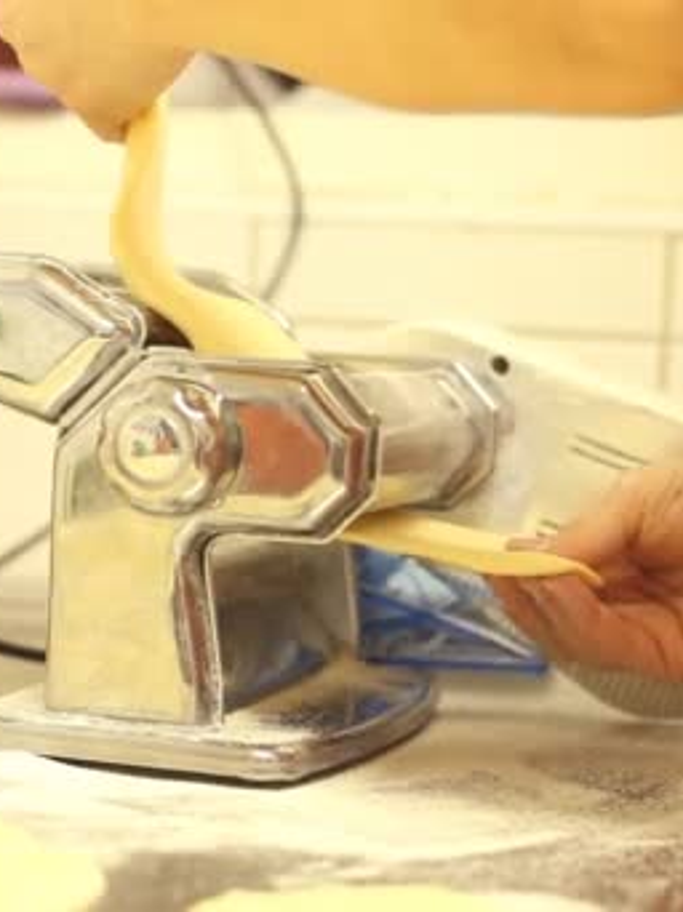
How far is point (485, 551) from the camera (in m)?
0.663
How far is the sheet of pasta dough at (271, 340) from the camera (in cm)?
67.2
